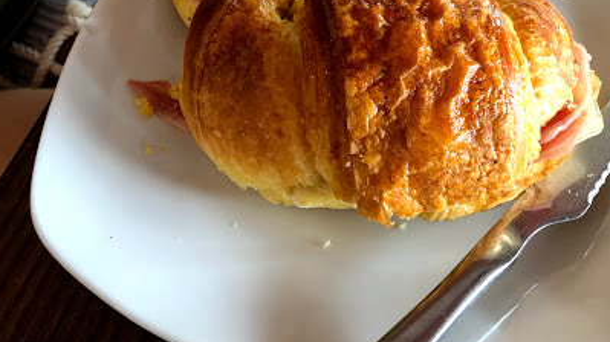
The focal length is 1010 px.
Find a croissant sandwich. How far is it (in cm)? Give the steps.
Location: (367, 72)
Edge pixels: (179, 12), (597, 132)
Size in pixels = sqrt((597 - 179)^2 + (132 - 12)^2) = 435 px
Actual size ≈ 14.1 cm
Depth = focal length * actual size / size in pixels = 1010 * 14.1 / 435 = 32.7 cm
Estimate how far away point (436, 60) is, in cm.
31.3
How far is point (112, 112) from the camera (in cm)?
37.6
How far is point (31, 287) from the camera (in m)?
0.340
